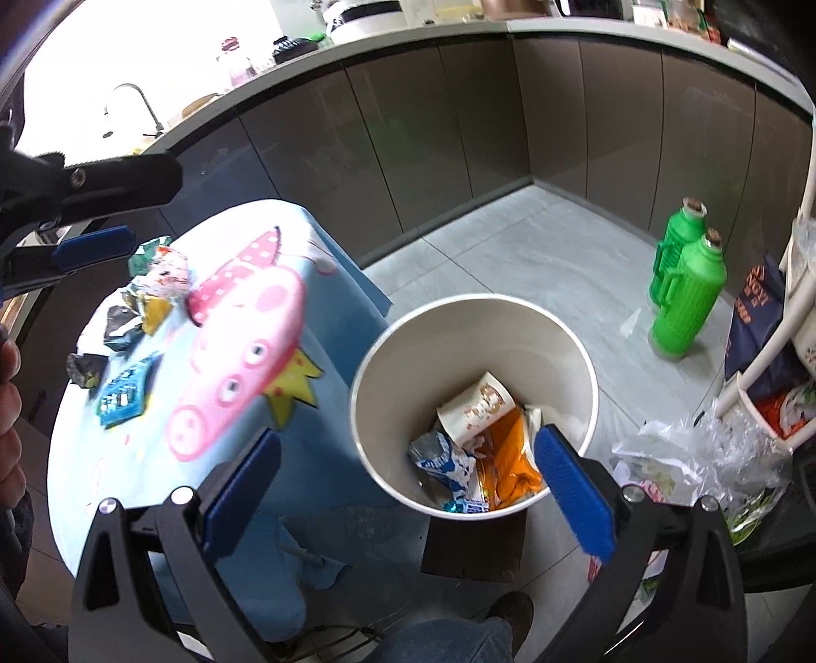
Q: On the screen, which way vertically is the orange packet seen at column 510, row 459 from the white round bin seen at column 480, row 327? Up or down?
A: down
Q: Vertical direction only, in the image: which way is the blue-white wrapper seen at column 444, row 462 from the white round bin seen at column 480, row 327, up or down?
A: down
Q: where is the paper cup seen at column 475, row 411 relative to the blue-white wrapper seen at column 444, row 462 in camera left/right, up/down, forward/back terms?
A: 3.7 centimetres right, 5.1 centimetres up, 2.6 centimetres forward
